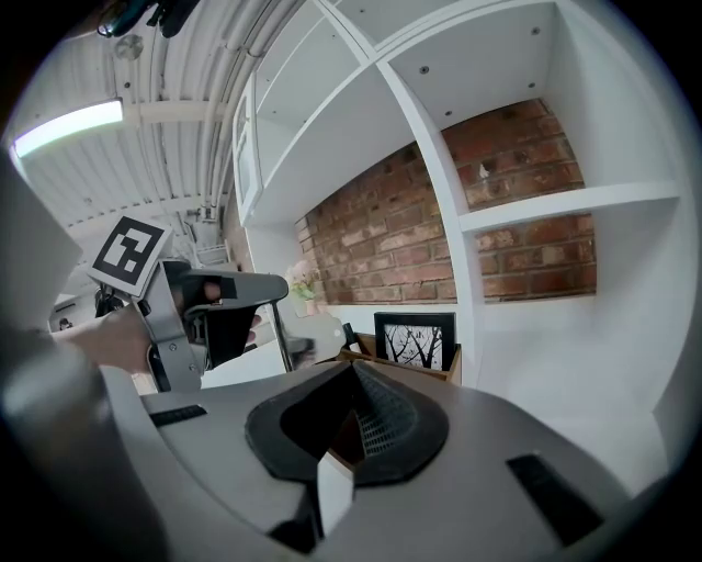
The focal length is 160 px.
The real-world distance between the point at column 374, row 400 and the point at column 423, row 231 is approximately 18 in.
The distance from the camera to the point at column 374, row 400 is 3 in.
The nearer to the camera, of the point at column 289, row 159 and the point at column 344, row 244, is the point at column 289, row 159.
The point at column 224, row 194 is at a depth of 87 in.
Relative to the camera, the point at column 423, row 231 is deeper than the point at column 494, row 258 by 4 in.
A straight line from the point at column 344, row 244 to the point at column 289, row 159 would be 16 in long.
